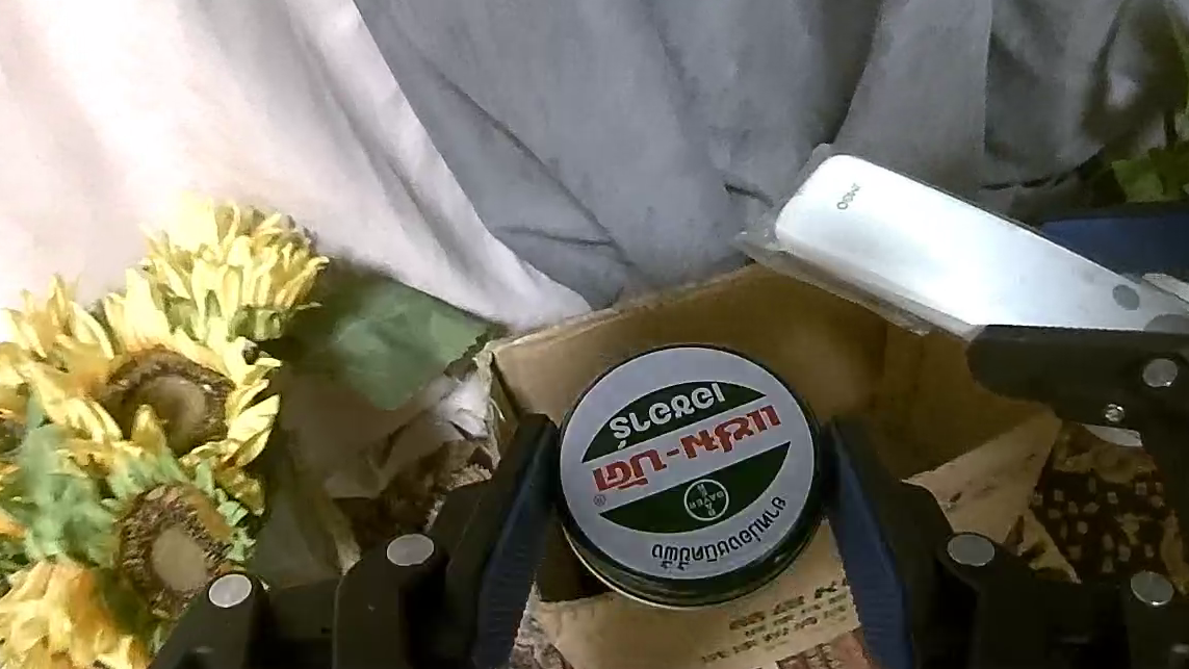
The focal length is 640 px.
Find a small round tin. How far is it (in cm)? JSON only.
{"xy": [687, 459], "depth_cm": 10.1}
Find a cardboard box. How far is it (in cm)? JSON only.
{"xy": [629, 637], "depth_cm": 20.9}
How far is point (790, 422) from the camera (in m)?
0.10
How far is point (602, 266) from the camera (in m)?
0.43
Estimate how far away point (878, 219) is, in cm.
15.0
